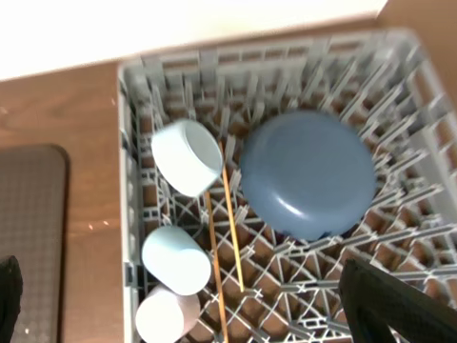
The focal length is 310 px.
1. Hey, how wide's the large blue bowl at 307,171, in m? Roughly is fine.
0.18 m.
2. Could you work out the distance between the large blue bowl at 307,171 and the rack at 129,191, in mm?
248 mm.
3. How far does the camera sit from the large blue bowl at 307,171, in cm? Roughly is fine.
42 cm.
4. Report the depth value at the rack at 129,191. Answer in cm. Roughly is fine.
44 cm.
